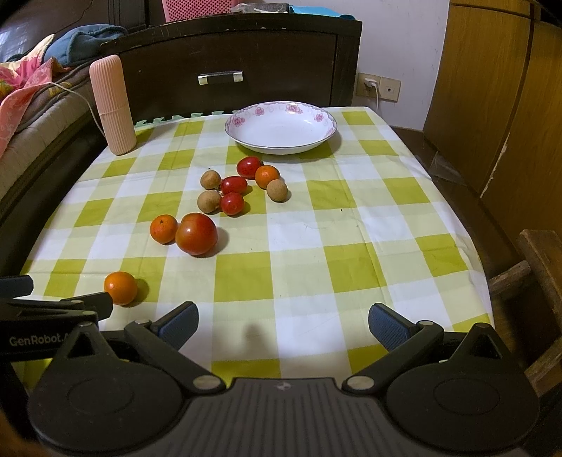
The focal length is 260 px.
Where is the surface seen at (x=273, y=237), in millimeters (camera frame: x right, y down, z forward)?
(-11, -7, 286)

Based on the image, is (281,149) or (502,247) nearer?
(281,149)

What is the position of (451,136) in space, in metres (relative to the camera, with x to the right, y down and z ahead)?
(0.598, -0.381, 0.731)

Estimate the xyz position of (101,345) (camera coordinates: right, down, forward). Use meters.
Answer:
(-0.055, 0.030, 0.061)

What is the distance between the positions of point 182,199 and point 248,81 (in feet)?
1.02

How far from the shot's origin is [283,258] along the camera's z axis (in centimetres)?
26.8

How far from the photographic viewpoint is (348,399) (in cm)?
5.1

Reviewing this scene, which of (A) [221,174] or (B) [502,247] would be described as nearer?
(A) [221,174]

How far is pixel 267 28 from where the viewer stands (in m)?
0.37

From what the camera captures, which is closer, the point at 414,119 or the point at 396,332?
the point at 396,332

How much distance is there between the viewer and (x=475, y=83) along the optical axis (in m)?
0.54

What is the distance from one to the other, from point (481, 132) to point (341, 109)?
0.49 meters

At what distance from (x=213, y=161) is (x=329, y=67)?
0.31 meters

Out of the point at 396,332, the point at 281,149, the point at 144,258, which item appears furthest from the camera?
the point at 281,149

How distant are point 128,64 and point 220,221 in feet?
1.48

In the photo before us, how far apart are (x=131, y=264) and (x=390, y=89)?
100.7cm

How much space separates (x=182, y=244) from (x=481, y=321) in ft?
1.06

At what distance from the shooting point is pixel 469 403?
1.59 inches

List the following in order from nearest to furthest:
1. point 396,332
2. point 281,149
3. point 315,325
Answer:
1. point 396,332
2. point 315,325
3. point 281,149

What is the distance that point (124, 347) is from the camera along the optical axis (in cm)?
7.3

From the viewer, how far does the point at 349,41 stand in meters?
0.39

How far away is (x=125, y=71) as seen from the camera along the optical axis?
40.1 cm

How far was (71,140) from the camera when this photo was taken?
35.8cm
